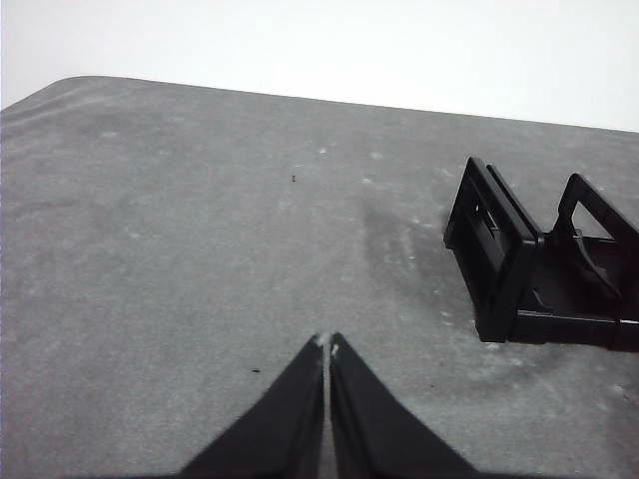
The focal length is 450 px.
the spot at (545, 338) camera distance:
0.299m
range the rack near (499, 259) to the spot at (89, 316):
0.261m
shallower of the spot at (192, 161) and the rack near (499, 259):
The rack near (499, 259)
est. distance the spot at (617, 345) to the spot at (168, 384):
0.282m
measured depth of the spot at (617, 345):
0.300m
